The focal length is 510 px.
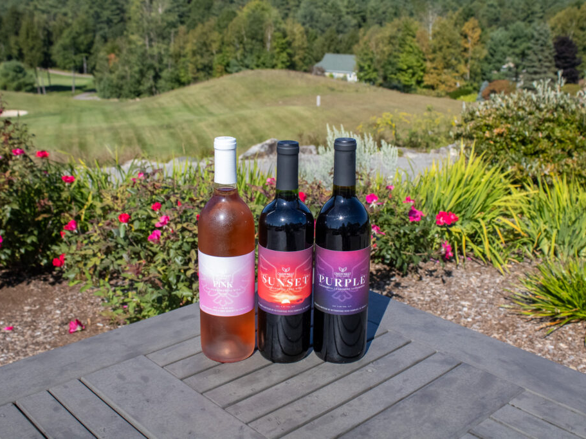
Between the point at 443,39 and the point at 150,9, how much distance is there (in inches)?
1243

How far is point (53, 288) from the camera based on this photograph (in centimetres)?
413

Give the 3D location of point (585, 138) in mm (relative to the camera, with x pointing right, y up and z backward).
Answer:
(3520, 975, -6144)

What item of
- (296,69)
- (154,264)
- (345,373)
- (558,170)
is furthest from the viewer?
(296,69)

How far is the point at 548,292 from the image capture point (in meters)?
3.61

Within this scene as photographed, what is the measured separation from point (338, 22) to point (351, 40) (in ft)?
28.1

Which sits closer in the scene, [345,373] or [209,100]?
[345,373]

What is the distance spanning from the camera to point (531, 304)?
12.1ft

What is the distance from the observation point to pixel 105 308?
152 inches

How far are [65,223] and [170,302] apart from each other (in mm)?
1449

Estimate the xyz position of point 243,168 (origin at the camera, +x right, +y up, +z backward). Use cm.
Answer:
(-48, 50, -495)

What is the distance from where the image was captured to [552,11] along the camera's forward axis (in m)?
65.4

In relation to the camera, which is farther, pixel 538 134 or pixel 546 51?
pixel 546 51

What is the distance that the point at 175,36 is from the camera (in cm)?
6108

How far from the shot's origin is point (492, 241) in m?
4.68

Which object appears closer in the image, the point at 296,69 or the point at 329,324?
the point at 329,324

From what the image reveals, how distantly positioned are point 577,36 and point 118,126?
51520 millimetres

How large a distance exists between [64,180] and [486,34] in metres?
59.2

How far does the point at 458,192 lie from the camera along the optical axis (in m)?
4.57

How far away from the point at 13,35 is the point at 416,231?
66.6m

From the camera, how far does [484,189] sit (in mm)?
4752

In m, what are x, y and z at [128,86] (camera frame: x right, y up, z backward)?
(-16.40, 13.26, -51.12)

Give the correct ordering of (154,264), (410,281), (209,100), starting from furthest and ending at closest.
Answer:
(209,100), (410,281), (154,264)
